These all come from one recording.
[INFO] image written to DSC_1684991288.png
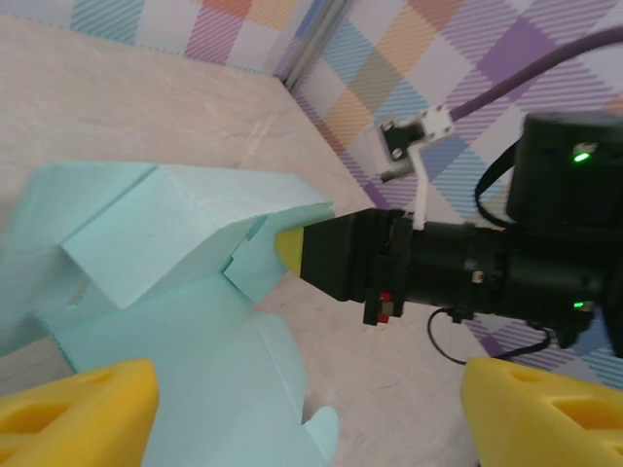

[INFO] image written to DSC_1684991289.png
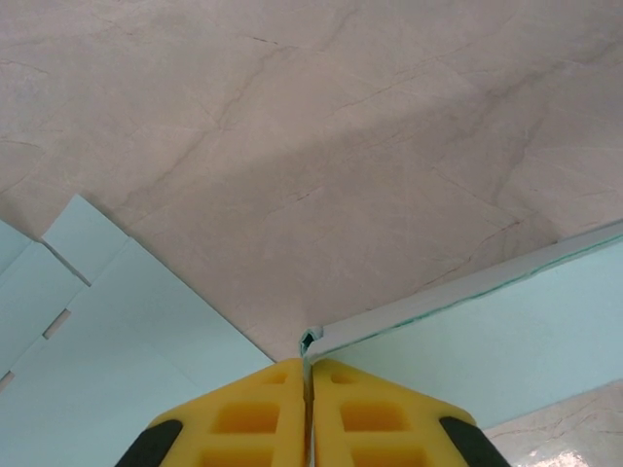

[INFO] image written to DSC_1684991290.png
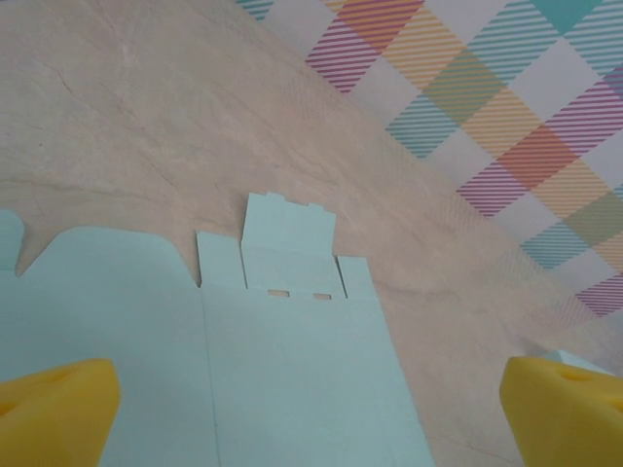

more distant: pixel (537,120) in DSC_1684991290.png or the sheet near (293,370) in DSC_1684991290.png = Pixel (537,120) in DSC_1684991290.png.
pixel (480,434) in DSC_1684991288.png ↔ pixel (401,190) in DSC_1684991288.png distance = 66 centimetres.
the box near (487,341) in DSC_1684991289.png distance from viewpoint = 10 centimetres.
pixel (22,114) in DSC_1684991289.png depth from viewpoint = 25 centimetres.
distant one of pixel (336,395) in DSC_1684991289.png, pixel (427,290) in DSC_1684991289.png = Pixel (427,290) in DSC_1684991289.png.
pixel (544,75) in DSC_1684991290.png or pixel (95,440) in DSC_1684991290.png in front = Pixel (95,440) in DSC_1684991290.png.
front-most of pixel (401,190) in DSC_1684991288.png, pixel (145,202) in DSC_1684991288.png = Pixel (145,202) in DSC_1684991288.png.
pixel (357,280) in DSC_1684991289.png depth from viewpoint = 22 centimetres.
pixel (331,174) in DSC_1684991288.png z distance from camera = 65 centimetres.
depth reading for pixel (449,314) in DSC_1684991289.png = 10 centimetres.
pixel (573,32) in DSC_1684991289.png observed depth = 25 centimetres.
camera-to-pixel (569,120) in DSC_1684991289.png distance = 23 centimetres.
